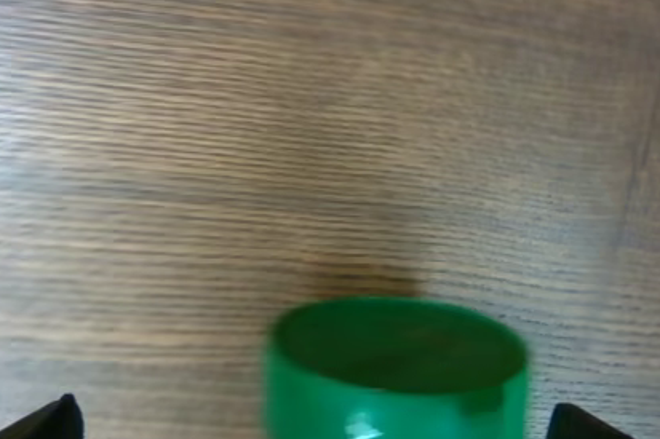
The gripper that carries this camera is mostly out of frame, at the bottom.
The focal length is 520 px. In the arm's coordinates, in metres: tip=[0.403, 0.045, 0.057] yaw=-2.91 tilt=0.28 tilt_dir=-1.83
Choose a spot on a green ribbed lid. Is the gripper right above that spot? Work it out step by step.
Green ribbed lid: at (398, 369)
Where the gripper would land: (297, 364)
Error right in the picture ≈ 0.023 m
Error up in the picture ≈ -0.001 m
Picture right, in the arm's axes = (cos(yaw), sin(yaw)) = (cos(-2.91), sin(-2.91)) = (-0.973, -0.230)
Picture up, in the arm's axes = (-sin(yaw), cos(yaw)) = (0.230, -0.973)
Move = error right × picture right + error up × picture up = 0.023 × (-0.973, -0.230) + (-0.001) × (0.230, -0.973) = (-0.023, -0.004) m
Target = tip + move = (0.403, 0.045) + (-0.023, -0.004) = (0.380, 0.041) m
Distance to move = √((-0.023)² + (-0.004)²) = 0.023 m
Lined up (within 0.02 m)? 0.023 ≥ 0.02, so no
